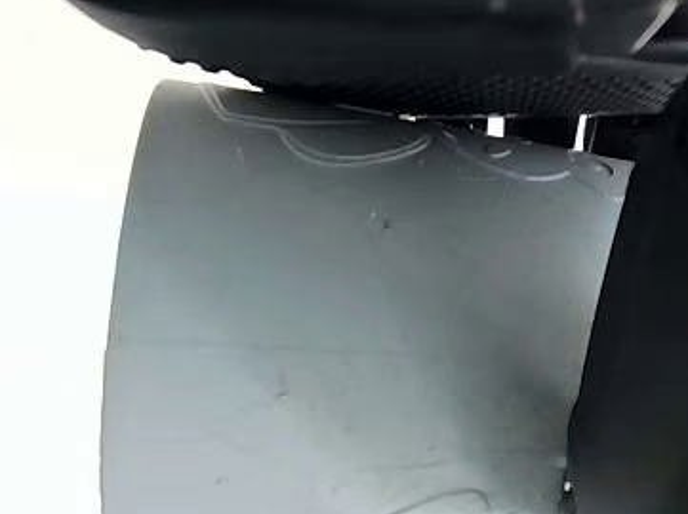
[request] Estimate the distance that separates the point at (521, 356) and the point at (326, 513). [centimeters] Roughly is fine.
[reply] 3 cm.
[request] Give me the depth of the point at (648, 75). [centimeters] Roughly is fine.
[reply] 6 cm.
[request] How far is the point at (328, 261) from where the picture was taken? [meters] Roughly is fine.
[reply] 0.07 m.
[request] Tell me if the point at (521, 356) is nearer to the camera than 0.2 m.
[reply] Yes.
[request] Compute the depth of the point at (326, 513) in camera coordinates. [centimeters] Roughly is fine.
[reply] 7 cm.
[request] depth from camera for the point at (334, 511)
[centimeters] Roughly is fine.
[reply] 7 cm.
